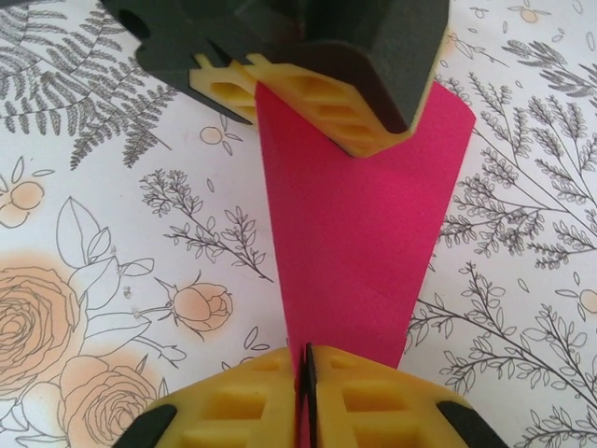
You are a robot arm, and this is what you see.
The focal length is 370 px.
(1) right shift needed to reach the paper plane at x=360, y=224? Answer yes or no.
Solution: yes
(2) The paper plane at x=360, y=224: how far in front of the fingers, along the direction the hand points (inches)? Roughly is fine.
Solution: 2 in
